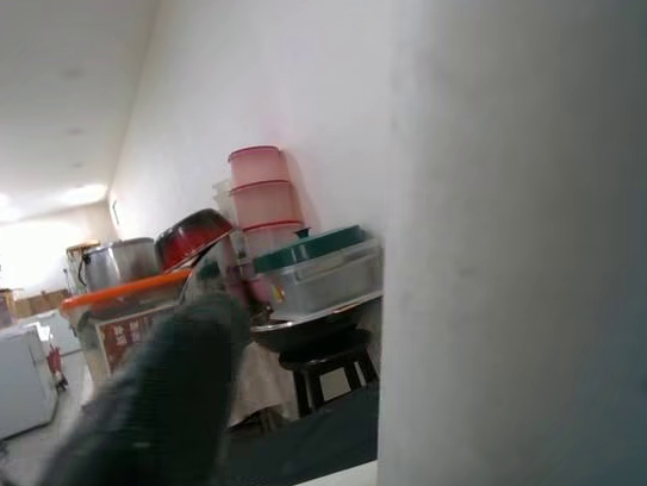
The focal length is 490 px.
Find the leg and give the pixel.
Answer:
[560,249]

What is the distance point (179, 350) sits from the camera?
2.95 inches

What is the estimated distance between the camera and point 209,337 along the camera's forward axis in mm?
82

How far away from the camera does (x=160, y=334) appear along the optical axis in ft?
0.253

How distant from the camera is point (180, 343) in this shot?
7.6cm
